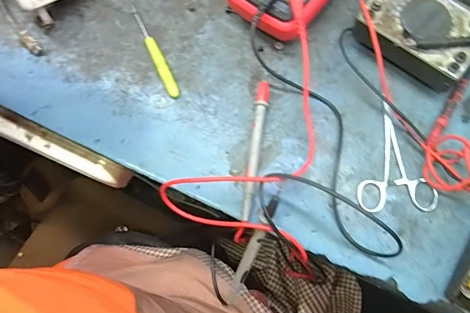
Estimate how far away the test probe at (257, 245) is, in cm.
33.3
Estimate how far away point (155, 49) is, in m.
0.366
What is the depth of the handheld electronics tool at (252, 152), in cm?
34.1
